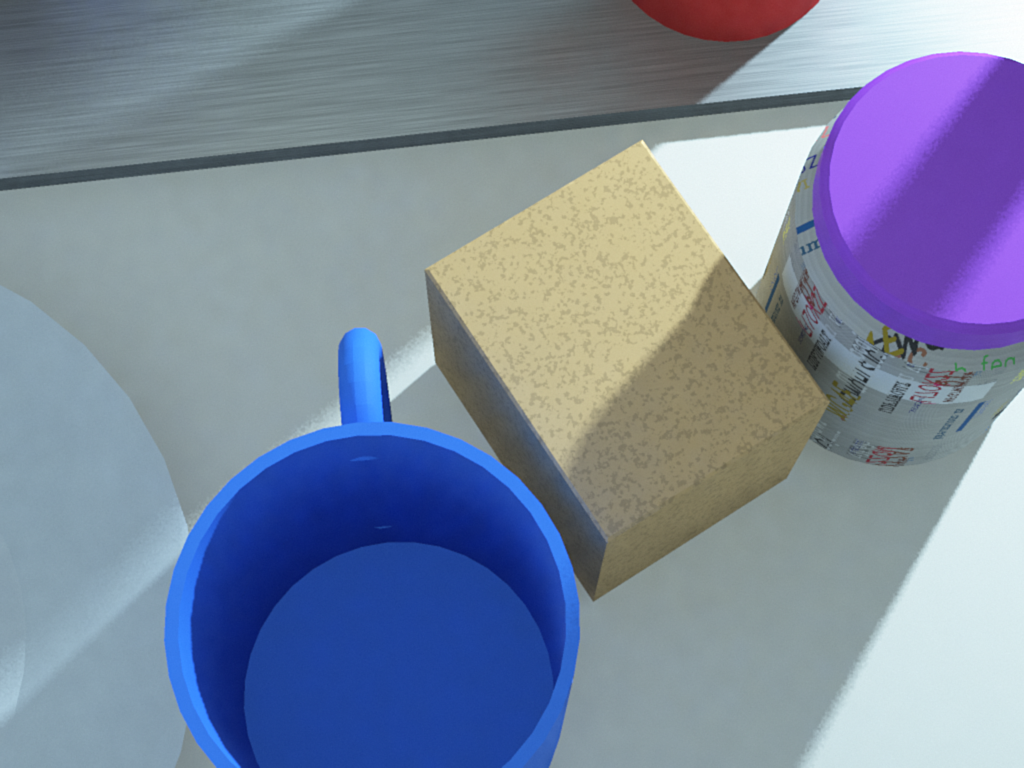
closer to camera (point (815, 561) vs the jar seen at (909, 260)):
the jar seen at (909, 260)
measured depth of the mug seen at (373, 601):
532 mm
point-to-point distance the jar seen at (909, 260)–the mug seen at (373, 601):
178 mm
the box seen at (620, 367) z distance from camera:
475 mm
point (815, 561) → the box seen at (620, 367) length:
102 mm
point (309, 718) depth estimate:
523 mm
